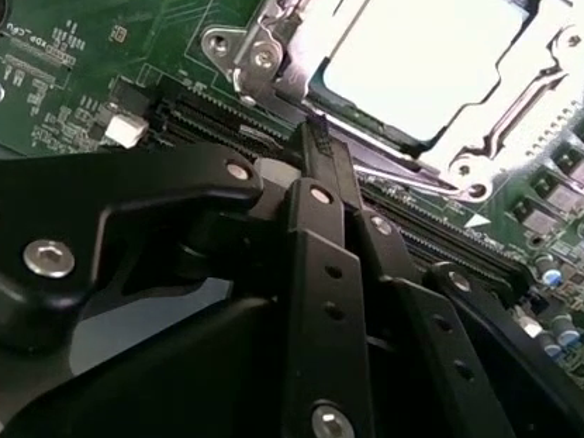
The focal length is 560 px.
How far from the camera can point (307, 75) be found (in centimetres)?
15.2

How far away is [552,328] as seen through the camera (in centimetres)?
21.5

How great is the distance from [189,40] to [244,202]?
6.7 cm

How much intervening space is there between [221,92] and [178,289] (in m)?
0.072

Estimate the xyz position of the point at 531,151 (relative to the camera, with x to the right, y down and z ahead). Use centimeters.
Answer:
(7.5, -2.1, 17.6)

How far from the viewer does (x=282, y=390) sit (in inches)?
2.68

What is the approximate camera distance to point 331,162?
0.143 meters

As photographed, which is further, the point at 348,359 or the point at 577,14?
the point at 577,14

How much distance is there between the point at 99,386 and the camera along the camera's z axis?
6.6cm

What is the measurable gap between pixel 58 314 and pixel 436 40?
119mm

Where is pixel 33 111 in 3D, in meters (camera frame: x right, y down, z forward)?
(-0.079, -0.033, 0.165)

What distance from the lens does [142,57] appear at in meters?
0.157

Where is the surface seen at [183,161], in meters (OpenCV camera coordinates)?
(-0.021, -0.011, 0.108)

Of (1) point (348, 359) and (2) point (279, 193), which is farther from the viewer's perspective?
(2) point (279, 193)

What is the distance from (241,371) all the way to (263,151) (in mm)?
103

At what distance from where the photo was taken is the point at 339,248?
10.3 cm

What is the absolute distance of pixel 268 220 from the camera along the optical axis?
113mm

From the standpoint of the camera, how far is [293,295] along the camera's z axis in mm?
85

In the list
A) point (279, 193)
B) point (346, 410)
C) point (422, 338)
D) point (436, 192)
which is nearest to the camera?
point (346, 410)

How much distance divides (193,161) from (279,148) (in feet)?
0.211

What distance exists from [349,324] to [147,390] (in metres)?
0.031

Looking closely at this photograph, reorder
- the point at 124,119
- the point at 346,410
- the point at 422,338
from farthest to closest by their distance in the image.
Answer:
the point at 124,119 → the point at 422,338 → the point at 346,410

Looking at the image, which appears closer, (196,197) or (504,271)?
(196,197)
